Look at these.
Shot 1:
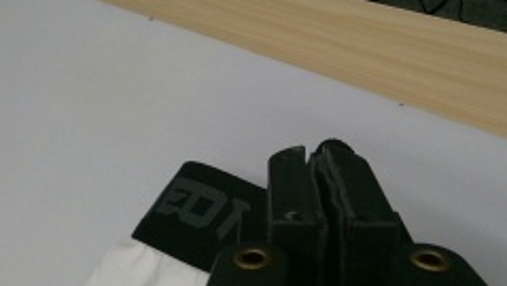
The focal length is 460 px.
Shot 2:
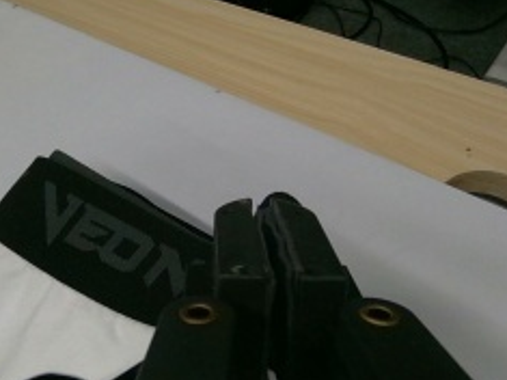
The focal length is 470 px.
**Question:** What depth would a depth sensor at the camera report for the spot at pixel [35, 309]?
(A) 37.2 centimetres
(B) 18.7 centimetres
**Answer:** B

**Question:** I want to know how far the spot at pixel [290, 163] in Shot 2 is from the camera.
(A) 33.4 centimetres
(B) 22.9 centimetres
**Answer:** B

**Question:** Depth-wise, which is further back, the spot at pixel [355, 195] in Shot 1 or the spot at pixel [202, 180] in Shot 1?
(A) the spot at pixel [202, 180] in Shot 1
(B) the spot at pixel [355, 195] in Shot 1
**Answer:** A

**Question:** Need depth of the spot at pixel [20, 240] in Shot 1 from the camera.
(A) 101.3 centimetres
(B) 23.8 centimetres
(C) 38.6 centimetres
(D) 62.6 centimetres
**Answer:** B

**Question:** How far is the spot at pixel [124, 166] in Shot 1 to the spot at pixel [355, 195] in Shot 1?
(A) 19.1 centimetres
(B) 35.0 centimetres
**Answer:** A

